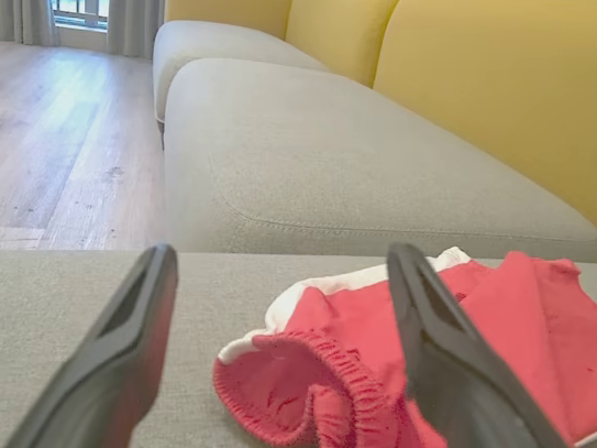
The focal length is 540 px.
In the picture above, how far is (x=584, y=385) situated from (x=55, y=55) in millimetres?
3274

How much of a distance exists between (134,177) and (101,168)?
10.1 cm

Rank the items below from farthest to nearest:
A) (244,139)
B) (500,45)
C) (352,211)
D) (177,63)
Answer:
1. (177,63)
2. (500,45)
3. (244,139)
4. (352,211)

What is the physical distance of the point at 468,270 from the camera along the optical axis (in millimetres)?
434

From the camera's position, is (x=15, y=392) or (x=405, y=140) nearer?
(x=15, y=392)

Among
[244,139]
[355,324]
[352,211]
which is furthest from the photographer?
[244,139]

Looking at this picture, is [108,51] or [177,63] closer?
[177,63]

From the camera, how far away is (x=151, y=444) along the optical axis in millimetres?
226

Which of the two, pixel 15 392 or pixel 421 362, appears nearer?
pixel 421 362

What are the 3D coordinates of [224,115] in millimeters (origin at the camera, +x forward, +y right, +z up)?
(911, -125, 185)

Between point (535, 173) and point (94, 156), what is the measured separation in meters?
1.247

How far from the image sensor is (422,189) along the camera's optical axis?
0.697 meters

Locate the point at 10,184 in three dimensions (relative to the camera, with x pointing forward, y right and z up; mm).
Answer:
(1342, -736, 101)

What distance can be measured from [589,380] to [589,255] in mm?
492

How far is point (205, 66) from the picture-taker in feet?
4.445

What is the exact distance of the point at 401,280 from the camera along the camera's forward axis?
99 millimetres

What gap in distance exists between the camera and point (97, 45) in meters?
3.397

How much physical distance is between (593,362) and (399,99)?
126.9 cm

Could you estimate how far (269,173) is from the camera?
668mm

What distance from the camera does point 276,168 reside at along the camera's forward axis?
2.230ft

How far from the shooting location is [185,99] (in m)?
1.142

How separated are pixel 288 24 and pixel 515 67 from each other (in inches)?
71.69

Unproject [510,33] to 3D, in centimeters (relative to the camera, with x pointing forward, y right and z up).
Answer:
(105.8, 41.4, 37.2)
